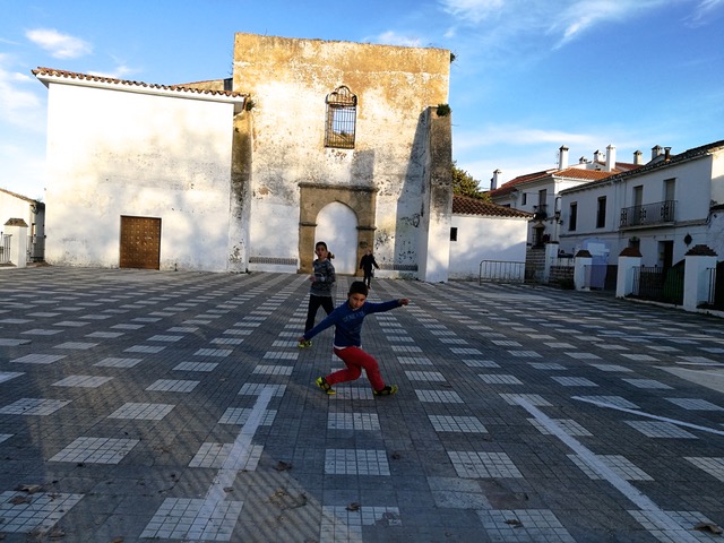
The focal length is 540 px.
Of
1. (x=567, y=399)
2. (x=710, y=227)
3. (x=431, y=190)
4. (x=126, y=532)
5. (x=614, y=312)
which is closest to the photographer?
(x=126, y=532)

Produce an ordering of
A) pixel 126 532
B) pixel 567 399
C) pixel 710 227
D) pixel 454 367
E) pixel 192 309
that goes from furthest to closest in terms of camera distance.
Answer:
1. pixel 710 227
2. pixel 192 309
3. pixel 454 367
4. pixel 567 399
5. pixel 126 532

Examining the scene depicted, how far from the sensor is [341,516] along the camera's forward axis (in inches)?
124

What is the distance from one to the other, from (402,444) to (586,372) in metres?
4.04

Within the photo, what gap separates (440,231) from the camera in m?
23.5

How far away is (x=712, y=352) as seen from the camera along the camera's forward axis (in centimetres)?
943

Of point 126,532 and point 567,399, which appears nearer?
point 126,532

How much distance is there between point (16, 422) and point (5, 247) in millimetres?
18734

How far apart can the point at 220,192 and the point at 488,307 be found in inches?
502

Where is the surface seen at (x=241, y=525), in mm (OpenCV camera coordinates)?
(-669, 1411, 2990)

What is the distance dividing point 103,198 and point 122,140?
247cm

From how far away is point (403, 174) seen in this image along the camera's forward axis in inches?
1005

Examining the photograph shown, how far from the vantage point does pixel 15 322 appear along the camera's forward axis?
878 centimetres

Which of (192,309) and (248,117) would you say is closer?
(192,309)

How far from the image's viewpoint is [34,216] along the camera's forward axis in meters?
22.7

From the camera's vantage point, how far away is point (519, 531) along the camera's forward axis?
3.04 metres

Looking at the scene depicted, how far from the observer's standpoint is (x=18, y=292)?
41.8 feet

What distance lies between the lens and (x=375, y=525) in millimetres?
3047

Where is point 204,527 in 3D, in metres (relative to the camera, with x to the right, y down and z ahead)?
(-0.86, 1.40, 2.94)

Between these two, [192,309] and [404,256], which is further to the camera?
[404,256]

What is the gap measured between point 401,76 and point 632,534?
24.8 m

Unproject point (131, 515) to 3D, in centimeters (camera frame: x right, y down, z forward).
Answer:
(-130, 137, 303)

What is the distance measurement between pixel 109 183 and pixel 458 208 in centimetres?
1586
